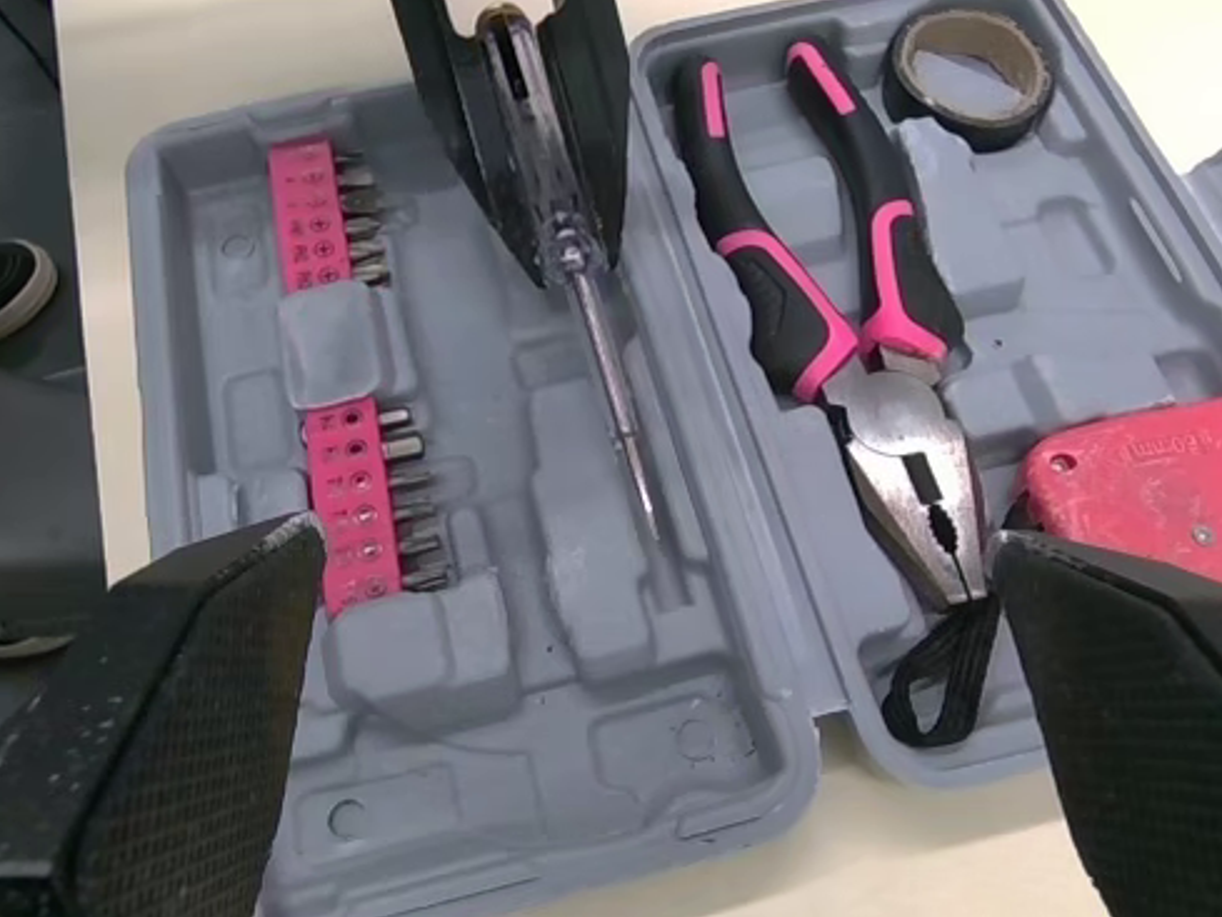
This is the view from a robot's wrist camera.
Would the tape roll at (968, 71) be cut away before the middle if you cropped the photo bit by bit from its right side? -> Yes
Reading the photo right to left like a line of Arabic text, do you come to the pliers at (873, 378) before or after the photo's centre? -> Before
